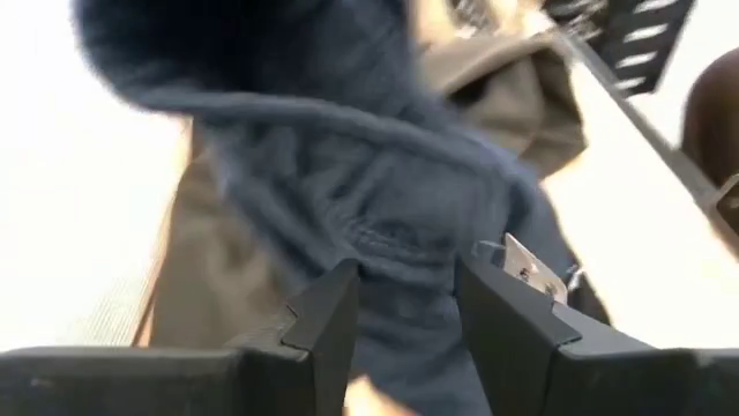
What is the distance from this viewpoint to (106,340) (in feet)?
0.903

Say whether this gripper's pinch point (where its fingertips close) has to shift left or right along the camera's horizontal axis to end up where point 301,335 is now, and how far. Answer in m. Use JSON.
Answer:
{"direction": "left", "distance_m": 0.022}

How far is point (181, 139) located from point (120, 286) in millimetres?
169

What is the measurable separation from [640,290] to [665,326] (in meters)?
0.027

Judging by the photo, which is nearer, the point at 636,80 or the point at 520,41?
the point at 520,41

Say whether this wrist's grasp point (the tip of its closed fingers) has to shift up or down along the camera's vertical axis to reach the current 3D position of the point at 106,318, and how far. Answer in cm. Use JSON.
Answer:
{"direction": "down", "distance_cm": 6.1}

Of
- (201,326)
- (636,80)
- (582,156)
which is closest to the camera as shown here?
(201,326)

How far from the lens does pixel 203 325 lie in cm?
25.3

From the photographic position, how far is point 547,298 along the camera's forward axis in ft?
0.252

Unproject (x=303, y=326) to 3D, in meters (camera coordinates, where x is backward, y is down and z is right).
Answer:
(-0.064, 0.020, -0.012)

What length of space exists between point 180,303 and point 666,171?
1.362 feet

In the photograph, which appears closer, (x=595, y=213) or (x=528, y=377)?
(x=528, y=377)

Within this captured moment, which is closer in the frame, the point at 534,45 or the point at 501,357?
the point at 501,357

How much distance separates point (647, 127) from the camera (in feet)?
1.193

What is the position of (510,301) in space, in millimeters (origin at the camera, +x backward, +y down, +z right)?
(-75, 18, 28)

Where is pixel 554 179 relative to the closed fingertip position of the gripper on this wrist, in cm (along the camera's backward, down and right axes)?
(-22.9, -4.9, 15.6)

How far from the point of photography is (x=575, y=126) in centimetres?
33.9

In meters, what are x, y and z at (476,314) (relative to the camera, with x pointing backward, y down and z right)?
(-0.090, 0.025, 0.025)

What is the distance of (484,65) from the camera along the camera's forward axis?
0.282 metres

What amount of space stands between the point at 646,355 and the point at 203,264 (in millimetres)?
295

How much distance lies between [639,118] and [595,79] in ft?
0.249

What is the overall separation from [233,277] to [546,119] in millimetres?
290

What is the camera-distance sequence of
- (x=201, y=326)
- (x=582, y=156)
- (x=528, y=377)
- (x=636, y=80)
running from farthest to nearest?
(x=636, y=80)
(x=582, y=156)
(x=201, y=326)
(x=528, y=377)

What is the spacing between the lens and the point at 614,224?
0.297 meters

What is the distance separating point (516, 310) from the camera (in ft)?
0.234

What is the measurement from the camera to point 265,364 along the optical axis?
39 mm

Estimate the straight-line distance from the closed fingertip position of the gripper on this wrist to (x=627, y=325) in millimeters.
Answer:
216
